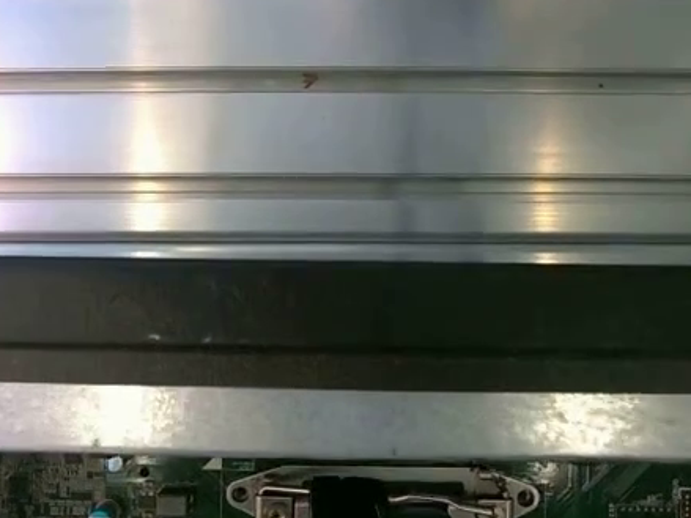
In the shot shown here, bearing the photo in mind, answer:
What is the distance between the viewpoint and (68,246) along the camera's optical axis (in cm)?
23.9

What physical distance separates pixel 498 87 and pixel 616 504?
0.156 meters

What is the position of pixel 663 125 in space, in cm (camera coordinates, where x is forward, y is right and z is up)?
(25.0, 12.3, 5.2)

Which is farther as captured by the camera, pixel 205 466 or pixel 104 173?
pixel 104 173

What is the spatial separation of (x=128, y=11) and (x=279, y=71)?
0.205 ft

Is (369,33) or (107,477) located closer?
(107,477)

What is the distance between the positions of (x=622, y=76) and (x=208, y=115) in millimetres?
161

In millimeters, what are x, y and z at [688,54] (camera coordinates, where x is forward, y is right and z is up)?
(247, 131, 78)

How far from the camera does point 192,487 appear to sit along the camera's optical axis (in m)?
0.206

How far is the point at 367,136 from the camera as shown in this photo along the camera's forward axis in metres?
0.245

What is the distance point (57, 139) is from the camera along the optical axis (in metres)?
0.237

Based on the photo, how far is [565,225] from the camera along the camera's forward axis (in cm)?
25.0

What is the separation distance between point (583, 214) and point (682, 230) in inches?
1.53

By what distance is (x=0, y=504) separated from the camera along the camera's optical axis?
0.665ft

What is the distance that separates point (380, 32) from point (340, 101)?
3.0 cm

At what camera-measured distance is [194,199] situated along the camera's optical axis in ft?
0.797

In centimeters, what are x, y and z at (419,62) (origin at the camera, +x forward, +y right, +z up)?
(24.3, 2.8, 7.6)

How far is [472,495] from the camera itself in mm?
207

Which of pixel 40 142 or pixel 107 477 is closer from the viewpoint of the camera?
pixel 107 477

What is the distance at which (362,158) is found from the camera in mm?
245

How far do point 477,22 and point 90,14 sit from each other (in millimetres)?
149
